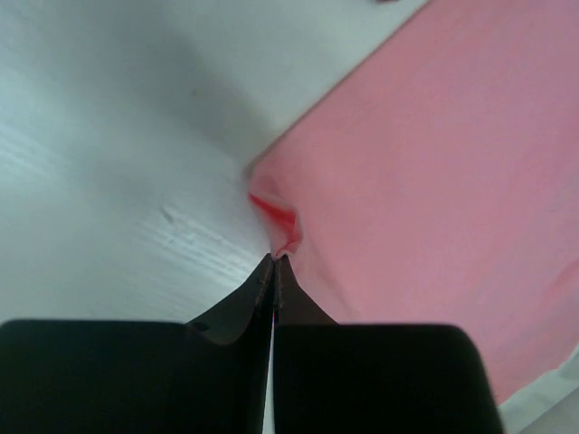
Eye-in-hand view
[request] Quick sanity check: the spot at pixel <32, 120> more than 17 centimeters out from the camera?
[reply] no
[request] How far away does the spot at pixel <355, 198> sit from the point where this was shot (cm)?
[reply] 20.4 centimeters
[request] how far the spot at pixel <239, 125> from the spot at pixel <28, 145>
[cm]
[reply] 8.4 centimeters
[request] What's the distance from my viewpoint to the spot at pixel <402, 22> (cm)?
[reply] 16.6 centimeters
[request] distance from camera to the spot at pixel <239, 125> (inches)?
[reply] 6.4 inches
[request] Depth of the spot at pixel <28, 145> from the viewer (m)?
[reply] 0.136 meters
